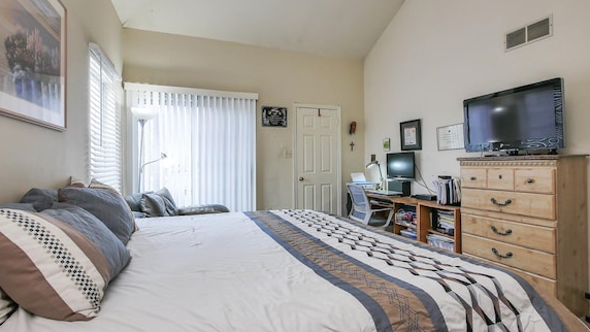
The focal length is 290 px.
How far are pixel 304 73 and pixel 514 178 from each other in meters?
3.16

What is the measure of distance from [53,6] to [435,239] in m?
3.68

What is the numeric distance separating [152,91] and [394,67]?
10.8 ft

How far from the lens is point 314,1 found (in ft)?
12.4

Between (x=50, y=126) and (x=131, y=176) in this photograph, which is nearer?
(x=50, y=126)

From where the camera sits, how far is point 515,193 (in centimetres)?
224

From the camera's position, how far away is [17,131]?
1.39m

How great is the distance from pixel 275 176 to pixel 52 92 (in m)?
2.97

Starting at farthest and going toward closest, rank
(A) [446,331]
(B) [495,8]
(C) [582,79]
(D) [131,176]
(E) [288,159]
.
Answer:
1. (E) [288,159]
2. (D) [131,176]
3. (B) [495,8]
4. (C) [582,79]
5. (A) [446,331]

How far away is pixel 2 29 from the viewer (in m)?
1.27

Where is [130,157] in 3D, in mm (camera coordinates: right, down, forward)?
(-2049, -109, 3652)

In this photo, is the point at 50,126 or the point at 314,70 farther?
the point at 314,70

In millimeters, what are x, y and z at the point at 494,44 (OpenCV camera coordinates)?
(1920, -1165, 2875)

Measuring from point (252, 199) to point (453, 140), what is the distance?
2617 millimetres

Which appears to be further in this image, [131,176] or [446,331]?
[131,176]

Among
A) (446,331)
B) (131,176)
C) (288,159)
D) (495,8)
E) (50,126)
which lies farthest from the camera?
(288,159)

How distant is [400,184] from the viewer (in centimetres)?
387

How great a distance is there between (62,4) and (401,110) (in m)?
3.70

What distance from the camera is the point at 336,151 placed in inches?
186

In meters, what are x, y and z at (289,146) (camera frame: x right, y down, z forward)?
(-0.09, -0.29, 4.45)

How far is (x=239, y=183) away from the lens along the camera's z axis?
4095 mm

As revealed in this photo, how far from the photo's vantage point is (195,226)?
6.67ft

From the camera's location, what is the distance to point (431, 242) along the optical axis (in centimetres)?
322
